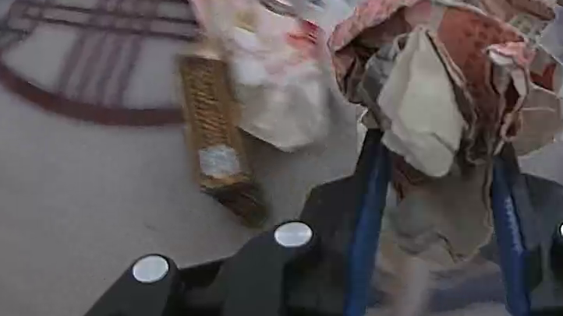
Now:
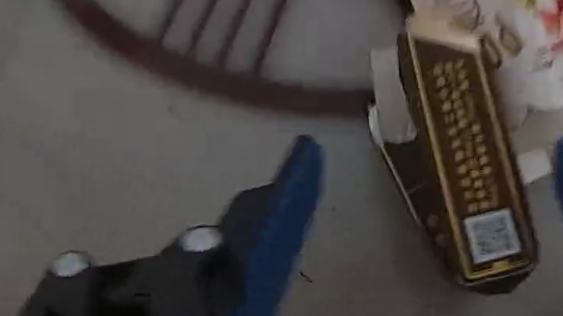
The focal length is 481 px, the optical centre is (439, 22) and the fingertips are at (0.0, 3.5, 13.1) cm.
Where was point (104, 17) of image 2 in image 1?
[27, 85]
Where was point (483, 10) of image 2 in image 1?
[222, 34]
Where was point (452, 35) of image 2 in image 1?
[210, 52]
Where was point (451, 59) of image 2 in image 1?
[204, 64]
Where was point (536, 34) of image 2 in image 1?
[248, 42]
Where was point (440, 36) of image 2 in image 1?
[200, 53]
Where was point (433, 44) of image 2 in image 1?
[195, 57]
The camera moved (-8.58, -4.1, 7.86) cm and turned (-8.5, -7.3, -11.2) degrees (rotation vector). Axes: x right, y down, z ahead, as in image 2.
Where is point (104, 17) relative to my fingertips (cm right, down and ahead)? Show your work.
Match in image 1: (27, 85)
Lens distortion: too large to triangulate
Depth ≈ 16.5 cm
Right of the camera ≈ -13.9 cm
Down from the camera ≈ -0.2 cm
From the fingertips = (right, down, depth) - fingertips = (-13.9, -0.2, 16.5) - (0.0, 3.5, 13.1) = (-13.9, -3.7, 3.4) cm
Between the fingers? no
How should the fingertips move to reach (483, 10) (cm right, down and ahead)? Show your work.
Match in image 1: (222, 34)
Lens distortion: too large to triangulate
Depth ≈ 15.2 cm
Right of the camera = (x - centre x) · depth / focal length = (483 - 439) · 15.2 / 481 = 1.4 cm
Down from the camera = (y - centre y) · depth / focal length = (10 - 22) · 15.2 / 481 = -0.4 cm
From the fingertips = (right, down, depth) - fingertips = (1.4, -0.4, 15.2) - (0.0, 3.5, 13.1) = (1.4, -3.9, 2.1) cm
Between the fingers? no
